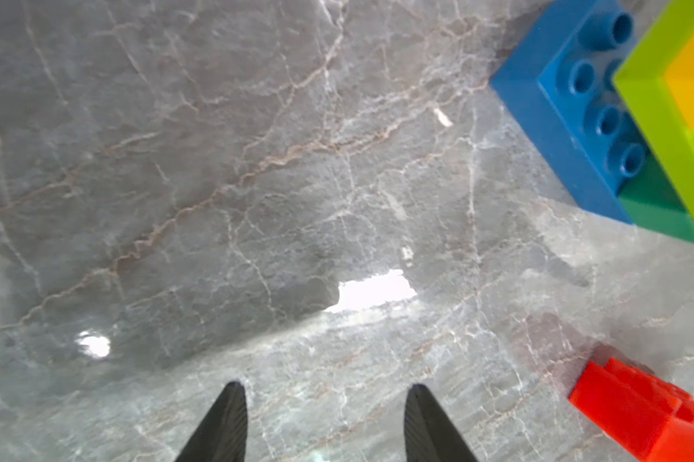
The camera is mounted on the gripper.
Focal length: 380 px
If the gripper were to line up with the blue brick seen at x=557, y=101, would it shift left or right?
Right, as far as I can tell.
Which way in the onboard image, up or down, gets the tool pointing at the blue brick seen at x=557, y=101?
Go up to aim at the blue brick seen at x=557, y=101.
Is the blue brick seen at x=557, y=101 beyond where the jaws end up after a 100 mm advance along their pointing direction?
No
